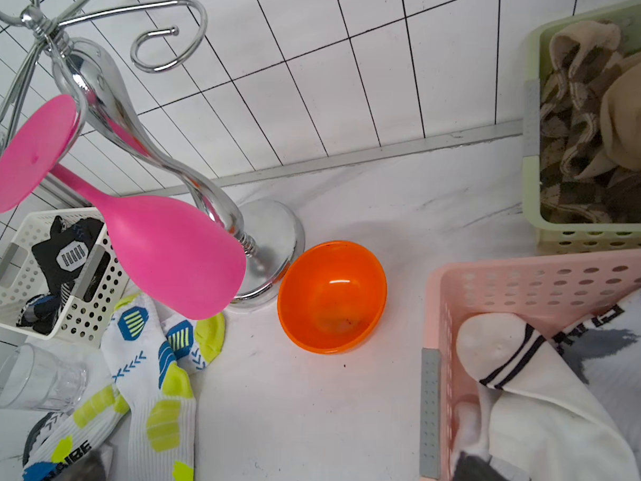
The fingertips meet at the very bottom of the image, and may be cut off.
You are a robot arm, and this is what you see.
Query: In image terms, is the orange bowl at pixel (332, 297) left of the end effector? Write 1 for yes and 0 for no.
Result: 0
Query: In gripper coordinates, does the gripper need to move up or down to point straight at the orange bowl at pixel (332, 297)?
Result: In the gripper's own frame, the vertical direction toward the orange bowl at pixel (332, 297) is down.
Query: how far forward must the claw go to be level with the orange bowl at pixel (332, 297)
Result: The orange bowl at pixel (332, 297) is 273 mm ahead.
